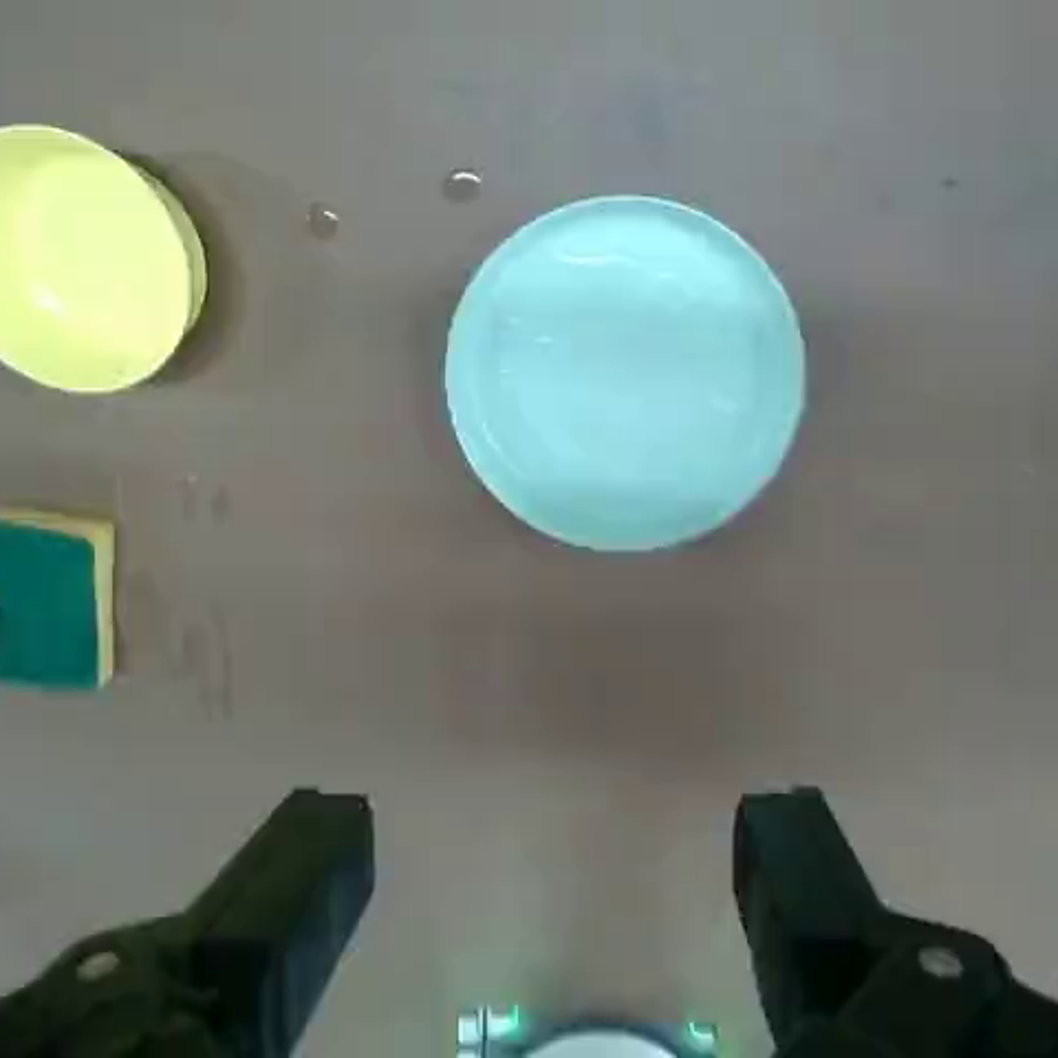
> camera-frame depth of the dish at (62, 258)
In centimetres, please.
Approx. 42.9 cm.
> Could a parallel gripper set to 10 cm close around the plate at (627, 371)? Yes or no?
No.
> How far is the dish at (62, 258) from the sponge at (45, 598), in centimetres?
Approx. 19.6 cm.
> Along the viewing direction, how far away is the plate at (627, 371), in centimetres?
Approx. 45.3 cm.
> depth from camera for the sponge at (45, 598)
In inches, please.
Approx. 19.5 in.
